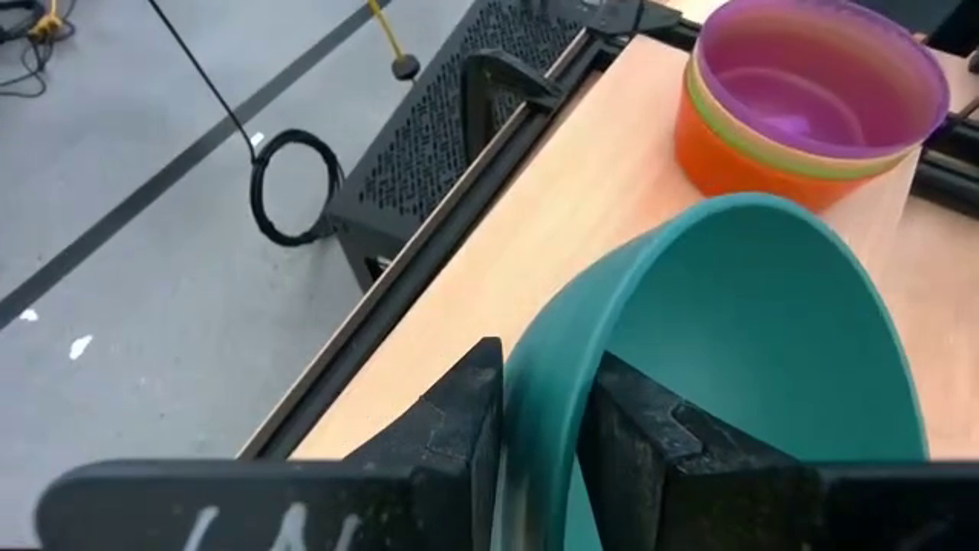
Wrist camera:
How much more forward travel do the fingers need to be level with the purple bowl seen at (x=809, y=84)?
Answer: 21.6 centimeters.
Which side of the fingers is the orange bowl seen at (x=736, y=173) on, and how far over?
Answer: For the orange bowl seen at (x=736, y=173): 11.6 centimeters right.
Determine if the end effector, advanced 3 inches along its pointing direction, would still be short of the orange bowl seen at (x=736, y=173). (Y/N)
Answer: Y.
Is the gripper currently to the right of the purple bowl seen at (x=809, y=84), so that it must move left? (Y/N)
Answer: N.
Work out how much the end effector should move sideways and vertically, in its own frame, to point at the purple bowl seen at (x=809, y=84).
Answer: The alignment correction needed for the purple bowl seen at (x=809, y=84) in the gripper's frame is 17.6 centimeters right and 6.5 centimeters up.
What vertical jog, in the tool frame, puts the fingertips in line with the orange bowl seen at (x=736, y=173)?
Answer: The up/down offset of the orange bowl seen at (x=736, y=173) from the tool axis, in gripper coordinates, is 2.0 centimeters up.
